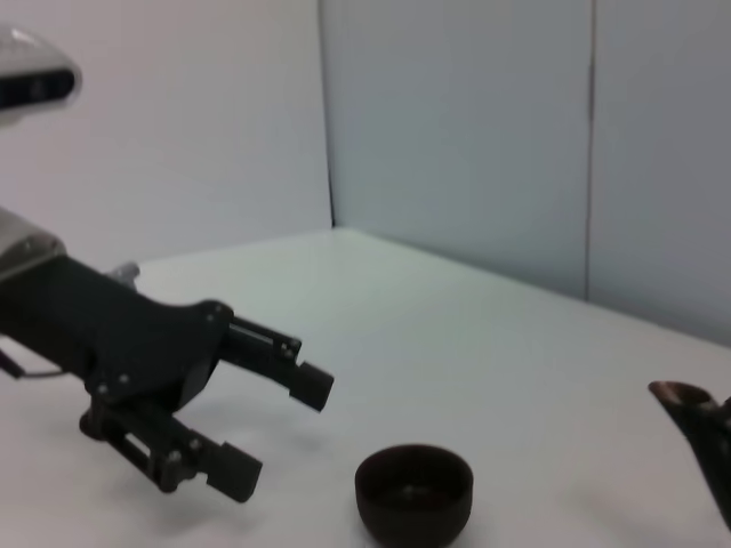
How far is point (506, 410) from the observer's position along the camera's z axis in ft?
1.343

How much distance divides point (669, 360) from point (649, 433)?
10.6 cm

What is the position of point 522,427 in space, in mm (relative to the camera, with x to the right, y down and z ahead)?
(84, 85, 390)

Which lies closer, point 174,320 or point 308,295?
point 174,320

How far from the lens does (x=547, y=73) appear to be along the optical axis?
0.593m

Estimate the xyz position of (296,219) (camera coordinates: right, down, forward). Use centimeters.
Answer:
(-9.7, -7.0, 86.9)

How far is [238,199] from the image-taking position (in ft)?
2.689

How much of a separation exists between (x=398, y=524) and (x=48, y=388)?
293 mm

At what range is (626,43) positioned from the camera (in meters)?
0.526

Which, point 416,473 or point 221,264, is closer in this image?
point 416,473

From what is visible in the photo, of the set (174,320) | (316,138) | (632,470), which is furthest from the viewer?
(316,138)

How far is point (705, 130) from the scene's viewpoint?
48.8 centimetres

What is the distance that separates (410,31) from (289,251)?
0.274m

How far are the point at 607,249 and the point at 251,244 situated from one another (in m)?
0.426

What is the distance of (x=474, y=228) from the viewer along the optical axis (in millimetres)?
707

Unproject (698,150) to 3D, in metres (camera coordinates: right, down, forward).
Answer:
(0.231, -0.089, 0.496)

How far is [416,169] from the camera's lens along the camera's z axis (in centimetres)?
75.8

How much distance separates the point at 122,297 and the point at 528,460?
215 mm

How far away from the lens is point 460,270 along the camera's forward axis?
0.695m

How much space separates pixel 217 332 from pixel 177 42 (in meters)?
0.529

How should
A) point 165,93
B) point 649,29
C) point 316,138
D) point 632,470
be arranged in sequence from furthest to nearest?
point 316,138 → point 165,93 → point 649,29 → point 632,470

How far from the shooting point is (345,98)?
2.709 ft

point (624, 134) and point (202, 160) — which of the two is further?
point (202, 160)
